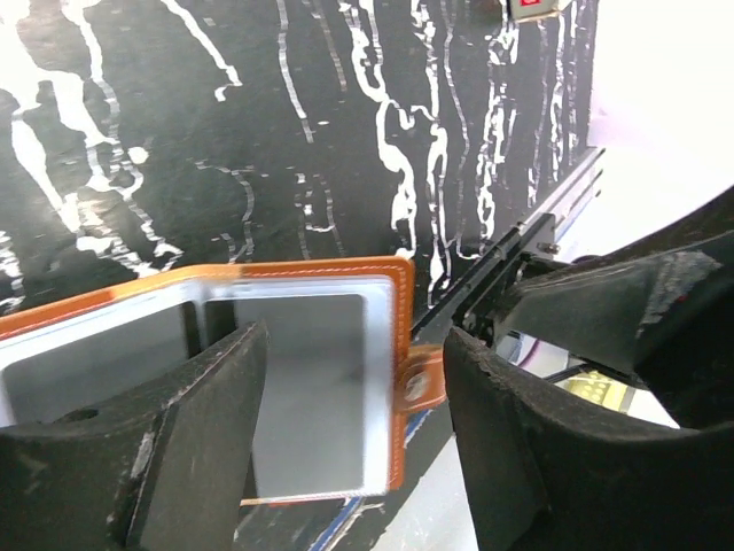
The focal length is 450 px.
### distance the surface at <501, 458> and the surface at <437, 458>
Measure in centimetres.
Around 28.2 centimetres

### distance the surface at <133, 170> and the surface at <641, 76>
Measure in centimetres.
Around 55.7 centimetres

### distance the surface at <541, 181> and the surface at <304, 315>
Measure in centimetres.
Around 34.6 centimetres

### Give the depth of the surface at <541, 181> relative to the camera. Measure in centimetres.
Around 42.0 centimetres

